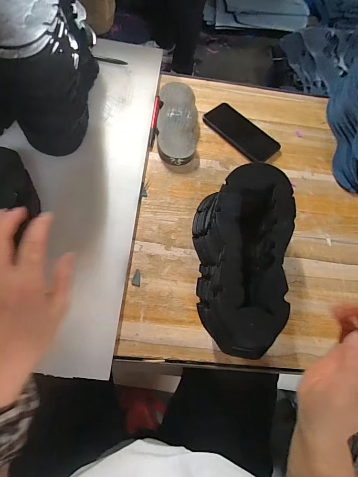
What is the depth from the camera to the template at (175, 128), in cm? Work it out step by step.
Opposite edges: (177, 81), (177, 166)
Real size across the view ≈ 16.8 cm
Apparent size = 166 - 81 = 85 px
Focal length ≈ 280 px
Depth = focal length * real size / apparent size = 280 * 16.8 / 85 = 55.3 cm
